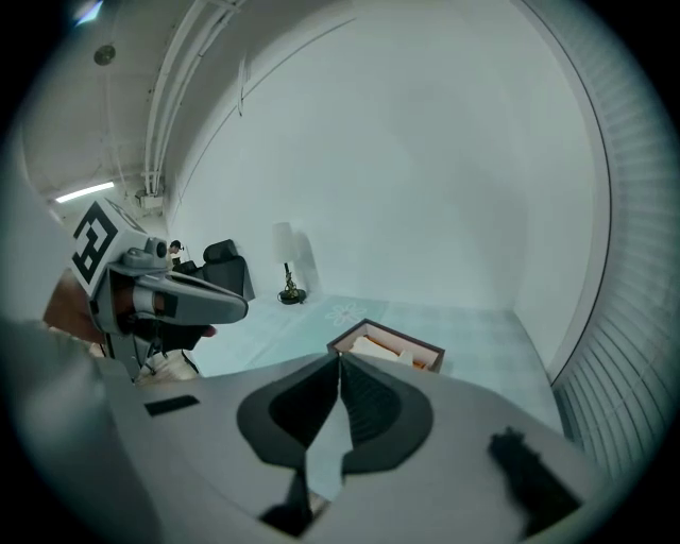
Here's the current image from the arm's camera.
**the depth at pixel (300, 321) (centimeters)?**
Approximately 59.6 cm.

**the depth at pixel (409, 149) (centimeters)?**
Approximately 43.2 cm.

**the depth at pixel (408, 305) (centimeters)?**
Approximately 58.9 cm.

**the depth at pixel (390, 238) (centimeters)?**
Approximately 56.6 cm.

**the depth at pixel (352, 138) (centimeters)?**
Approximately 50.5 cm.

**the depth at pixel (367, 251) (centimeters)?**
Approximately 62.8 cm.

